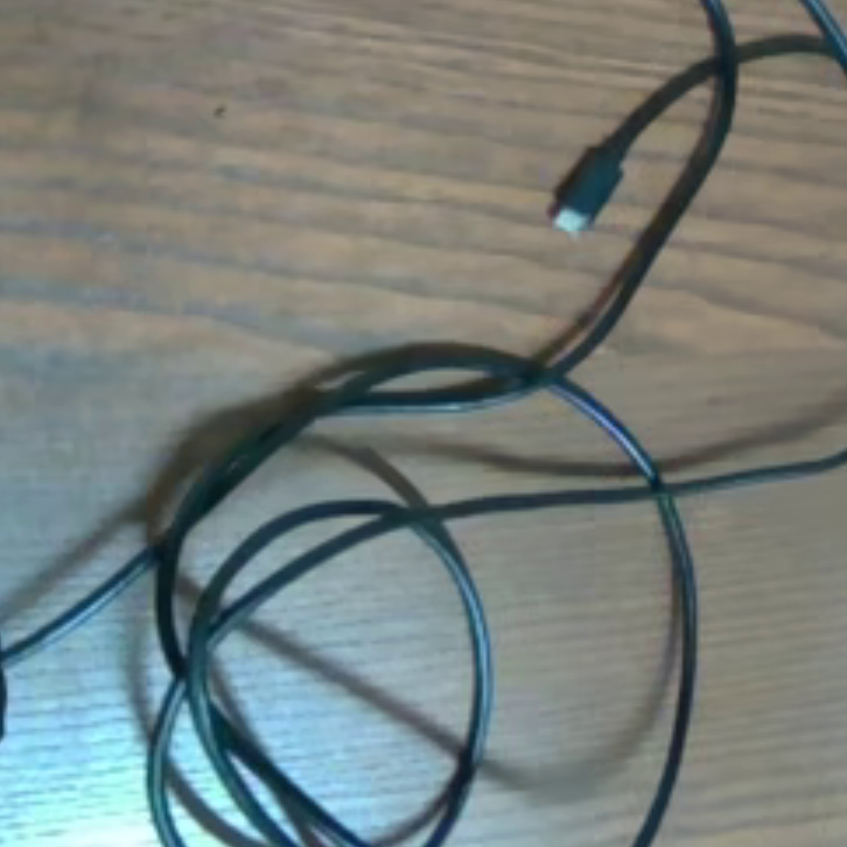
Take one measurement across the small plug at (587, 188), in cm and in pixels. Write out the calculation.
Physical size ≈ 3.2 cm
Edge pixels: (561, 230), (613, 147)
Size in pixels = √((613 − 561)² + (230 − 147)²) = 98 px
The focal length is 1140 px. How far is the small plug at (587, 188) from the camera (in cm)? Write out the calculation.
Depth = focal length × physical size ÷ size in pixels = 1140 × 3.2 ÷ 98 = 37.2 cm
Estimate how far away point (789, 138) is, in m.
0.388
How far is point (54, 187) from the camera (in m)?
0.295
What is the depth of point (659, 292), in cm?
36.7
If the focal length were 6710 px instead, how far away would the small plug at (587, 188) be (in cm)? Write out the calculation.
Depth = focal length × physical size ÷ size in pixels = 6710 × 3.2 ÷ 98 = 219.1 cm
